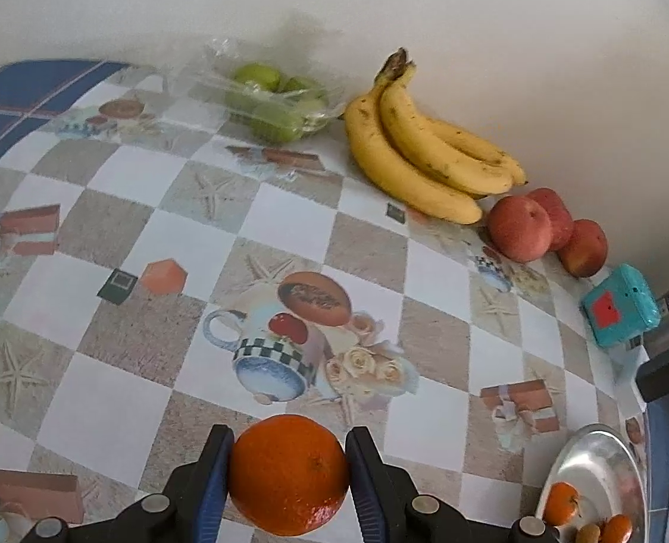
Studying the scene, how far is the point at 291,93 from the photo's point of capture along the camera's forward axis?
334 millimetres

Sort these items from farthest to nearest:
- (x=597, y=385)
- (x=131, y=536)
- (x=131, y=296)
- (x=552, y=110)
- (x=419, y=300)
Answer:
(x=552, y=110) → (x=597, y=385) → (x=419, y=300) → (x=131, y=296) → (x=131, y=536)

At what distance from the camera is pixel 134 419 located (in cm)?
16.5

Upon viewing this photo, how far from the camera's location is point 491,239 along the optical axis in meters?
0.381

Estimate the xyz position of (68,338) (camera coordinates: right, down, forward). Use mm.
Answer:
(-160, 34, 175)

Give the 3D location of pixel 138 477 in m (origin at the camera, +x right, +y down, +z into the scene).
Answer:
(-0.101, 0.105, 0.148)

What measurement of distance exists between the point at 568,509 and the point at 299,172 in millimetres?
364

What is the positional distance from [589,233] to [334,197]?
13.70 inches

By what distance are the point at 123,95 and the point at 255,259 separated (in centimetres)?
28.1

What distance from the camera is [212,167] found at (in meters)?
0.292

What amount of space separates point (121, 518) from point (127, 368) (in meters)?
0.146

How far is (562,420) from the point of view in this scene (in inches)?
10.87

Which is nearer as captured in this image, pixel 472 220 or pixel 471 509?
pixel 471 509

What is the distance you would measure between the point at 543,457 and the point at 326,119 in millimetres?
358

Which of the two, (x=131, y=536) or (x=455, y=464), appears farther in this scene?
(x=455, y=464)

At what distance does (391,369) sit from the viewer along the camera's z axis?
24.2cm

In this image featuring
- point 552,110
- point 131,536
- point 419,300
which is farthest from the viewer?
point 552,110

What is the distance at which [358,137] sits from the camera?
335 mm

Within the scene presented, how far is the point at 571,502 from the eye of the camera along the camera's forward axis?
0.196m

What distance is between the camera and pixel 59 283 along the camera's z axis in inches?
7.56

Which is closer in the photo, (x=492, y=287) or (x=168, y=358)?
(x=168, y=358)

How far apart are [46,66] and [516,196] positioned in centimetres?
64.2

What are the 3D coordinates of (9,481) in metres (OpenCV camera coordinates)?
(-0.175, 0.106, 0.113)
